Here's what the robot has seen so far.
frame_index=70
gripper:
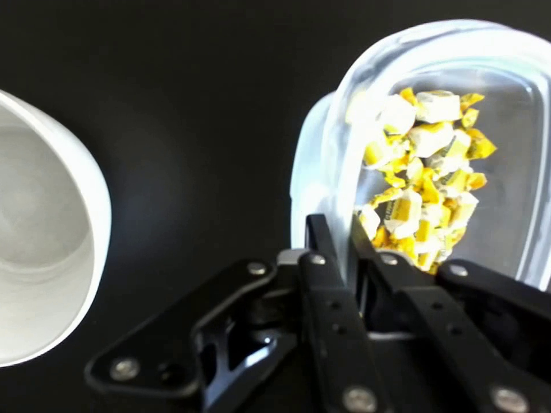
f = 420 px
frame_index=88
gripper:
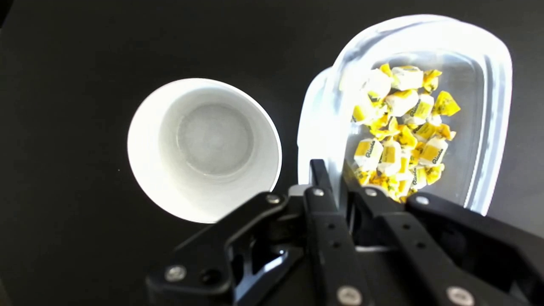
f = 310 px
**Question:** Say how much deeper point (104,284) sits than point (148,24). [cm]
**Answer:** Around 10.3 centimeters deeper.

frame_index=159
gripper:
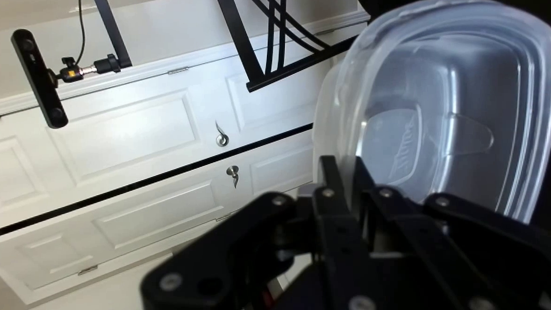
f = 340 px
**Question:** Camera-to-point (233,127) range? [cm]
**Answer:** The camera is 160.8 centimeters from point (233,127).

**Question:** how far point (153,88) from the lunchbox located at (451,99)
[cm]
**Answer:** About 136.2 centimeters apart.

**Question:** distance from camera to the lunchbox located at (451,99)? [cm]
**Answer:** Estimated at 20.2 centimeters.

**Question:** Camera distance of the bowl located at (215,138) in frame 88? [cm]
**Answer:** Roughly 39.6 centimeters.

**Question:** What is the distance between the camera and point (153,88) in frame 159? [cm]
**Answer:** Roughly 140.1 centimeters.

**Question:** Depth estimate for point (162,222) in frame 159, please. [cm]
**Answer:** Somewhere near 167.4 centimeters.

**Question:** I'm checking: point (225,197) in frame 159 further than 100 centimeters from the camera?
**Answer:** Yes.

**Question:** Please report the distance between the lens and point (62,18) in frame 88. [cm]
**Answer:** Around 36.1 centimeters.

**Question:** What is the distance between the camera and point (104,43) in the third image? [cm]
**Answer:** It's about 129.4 centimeters away.

